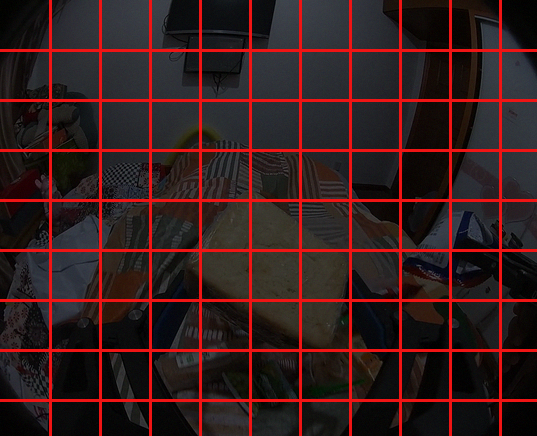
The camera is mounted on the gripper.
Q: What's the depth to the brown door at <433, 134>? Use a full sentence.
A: Seen from the camera, the brown door at <433, 134> lies at a depth of 1464 mm.
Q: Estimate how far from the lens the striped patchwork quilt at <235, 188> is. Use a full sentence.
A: The distance between the camera and the striped patchwork quilt at <235, 188> comes out to 585 mm.
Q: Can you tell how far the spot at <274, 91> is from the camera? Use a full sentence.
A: The camera sees the spot at <274, 91> at a depth of 1360 mm.
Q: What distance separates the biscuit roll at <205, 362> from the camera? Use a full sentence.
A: The z-distance from the camera to the biscuit roll at <205, 362> is 165 mm.
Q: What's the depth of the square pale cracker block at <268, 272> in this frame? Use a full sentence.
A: Seen from the camera, the square pale cracker block at <268, 272> lies at a depth of 86 mm.
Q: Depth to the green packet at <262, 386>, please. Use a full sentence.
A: The green packet at <262, 386> is at a depth of 156 mm.
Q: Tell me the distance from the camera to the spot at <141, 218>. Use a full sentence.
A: The spot at <141, 218> has a depth from the camera of 352 mm.
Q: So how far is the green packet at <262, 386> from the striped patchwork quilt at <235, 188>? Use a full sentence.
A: The distance separating the green packet at <262, 386> and the striped patchwork quilt at <235, 188> is roughly 506 mm.
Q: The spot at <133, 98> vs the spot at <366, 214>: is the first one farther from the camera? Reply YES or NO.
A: YES
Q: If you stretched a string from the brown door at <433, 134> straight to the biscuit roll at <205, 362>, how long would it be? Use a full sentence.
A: The direct distance between the brown door at <433, 134> and the biscuit roll at <205, 362> works out to 2370 mm.
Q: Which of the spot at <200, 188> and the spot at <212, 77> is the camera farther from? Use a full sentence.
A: Between the spot at <200, 188> and the spot at <212, 77>, the one lying at greater depth is the spot at <212, 77>.
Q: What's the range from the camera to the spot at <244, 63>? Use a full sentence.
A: The spot at <244, 63> sits 1169 mm from the camera.
